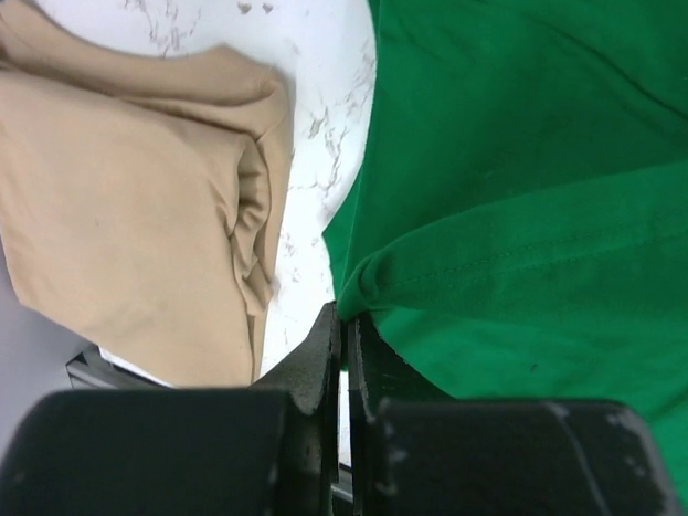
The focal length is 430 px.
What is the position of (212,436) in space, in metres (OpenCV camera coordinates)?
(-0.010, 0.013, 0.032)

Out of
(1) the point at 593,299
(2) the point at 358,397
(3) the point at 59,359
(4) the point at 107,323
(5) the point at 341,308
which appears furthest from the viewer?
(3) the point at 59,359

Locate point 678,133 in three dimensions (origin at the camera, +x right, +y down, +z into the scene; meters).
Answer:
(0.137, -0.051, 0.173)

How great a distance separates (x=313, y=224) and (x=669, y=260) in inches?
7.12

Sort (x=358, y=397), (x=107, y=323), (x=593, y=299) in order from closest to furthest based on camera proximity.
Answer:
1. (x=358, y=397)
2. (x=593, y=299)
3. (x=107, y=323)

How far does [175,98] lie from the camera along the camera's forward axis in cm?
24.6

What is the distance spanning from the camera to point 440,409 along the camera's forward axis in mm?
33

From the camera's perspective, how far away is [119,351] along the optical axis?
0.375 meters

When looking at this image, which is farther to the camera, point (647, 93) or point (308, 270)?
point (308, 270)

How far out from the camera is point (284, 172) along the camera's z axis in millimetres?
249

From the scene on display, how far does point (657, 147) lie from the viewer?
17.8cm

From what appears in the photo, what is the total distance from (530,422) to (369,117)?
0.671 ft

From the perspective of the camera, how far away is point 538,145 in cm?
19.2

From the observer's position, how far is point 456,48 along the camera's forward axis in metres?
0.186

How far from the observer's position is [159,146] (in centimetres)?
23.8

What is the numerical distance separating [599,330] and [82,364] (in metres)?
0.497

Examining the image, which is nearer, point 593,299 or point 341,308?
point 341,308

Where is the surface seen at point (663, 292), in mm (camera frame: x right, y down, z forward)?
(146, 16, 193)

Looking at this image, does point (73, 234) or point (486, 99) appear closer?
point (486, 99)

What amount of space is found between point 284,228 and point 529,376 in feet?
0.563

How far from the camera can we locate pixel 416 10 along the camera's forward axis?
185 mm

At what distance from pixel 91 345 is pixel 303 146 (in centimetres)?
38.7

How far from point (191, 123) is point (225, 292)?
0.106 meters
